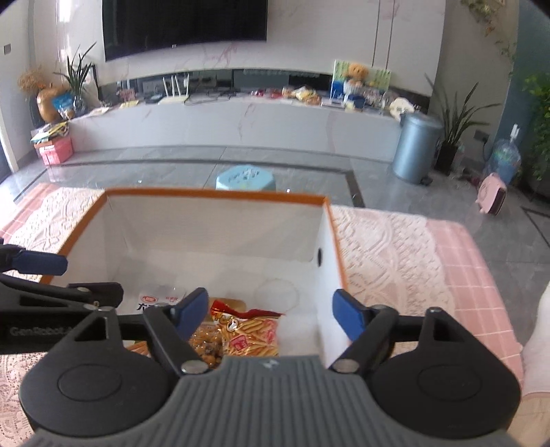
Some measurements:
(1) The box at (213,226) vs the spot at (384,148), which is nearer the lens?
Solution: the box at (213,226)
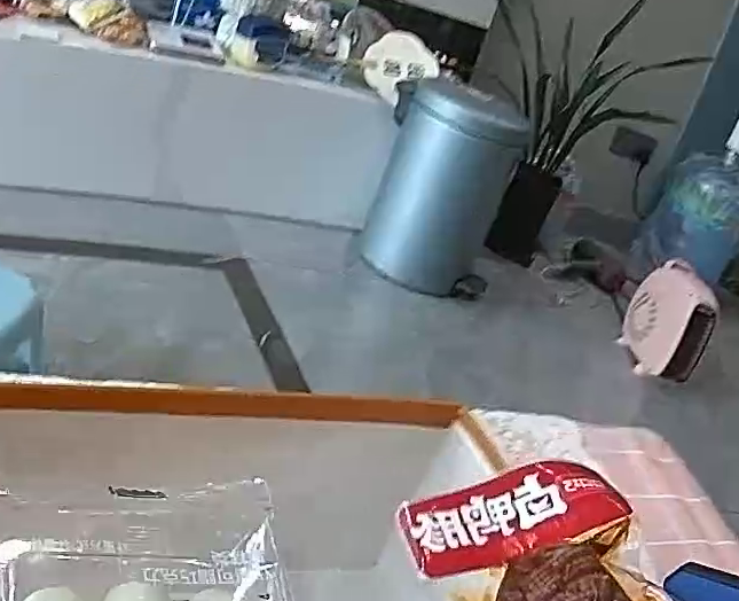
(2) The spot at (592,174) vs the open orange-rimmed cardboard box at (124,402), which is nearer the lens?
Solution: the open orange-rimmed cardboard box at (124,402)
